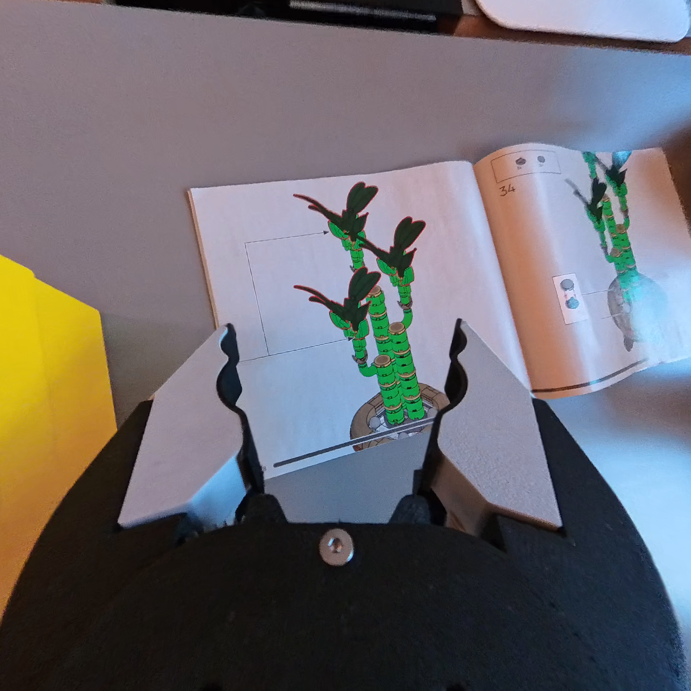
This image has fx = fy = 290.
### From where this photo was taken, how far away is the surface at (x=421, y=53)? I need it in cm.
Depth: 21.5 centimetres.

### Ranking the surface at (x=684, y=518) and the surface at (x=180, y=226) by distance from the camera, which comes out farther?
Looks like the surface at (x=684, y=518).

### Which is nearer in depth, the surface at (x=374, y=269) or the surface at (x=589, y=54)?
I'd say the surface at (x=374, y=269).

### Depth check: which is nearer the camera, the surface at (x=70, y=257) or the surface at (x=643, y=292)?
the surface at (x=70, y=257)

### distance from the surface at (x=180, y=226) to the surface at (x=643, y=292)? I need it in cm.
~34.1 centimetres

